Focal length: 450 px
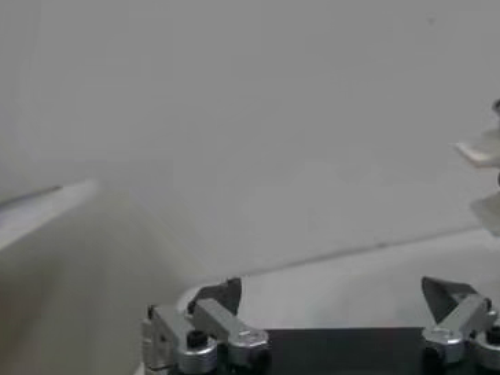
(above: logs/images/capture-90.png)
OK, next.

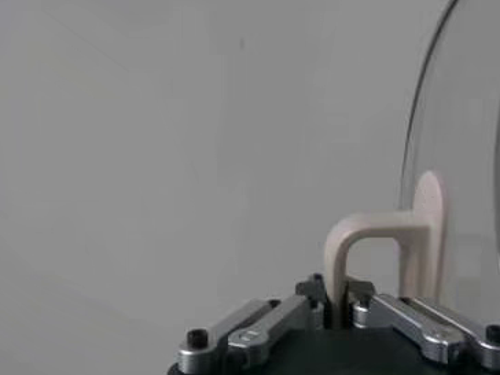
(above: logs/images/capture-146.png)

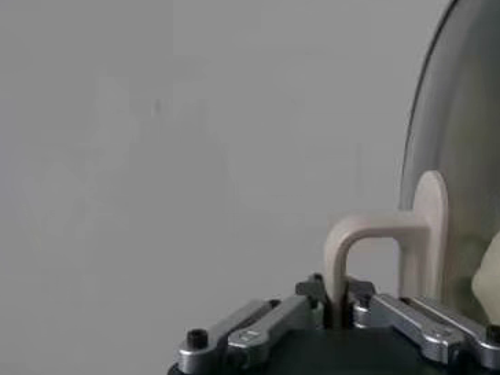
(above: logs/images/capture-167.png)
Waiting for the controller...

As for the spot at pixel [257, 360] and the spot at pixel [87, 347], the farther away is the spot at pixel [87, 347].
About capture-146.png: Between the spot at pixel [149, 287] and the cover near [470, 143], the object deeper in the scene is the spot at pixel [149, 287].
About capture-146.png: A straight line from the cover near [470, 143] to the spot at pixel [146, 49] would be 39.0 cm long.
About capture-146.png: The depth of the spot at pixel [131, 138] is 55.9 cm.
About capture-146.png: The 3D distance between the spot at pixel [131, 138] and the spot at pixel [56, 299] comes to 22.6 cm.
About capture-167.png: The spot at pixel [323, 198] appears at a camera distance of 48.6 cm.
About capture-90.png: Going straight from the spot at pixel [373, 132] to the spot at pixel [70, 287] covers 54.6 cm.
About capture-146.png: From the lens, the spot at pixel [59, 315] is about 60.4 cm away.
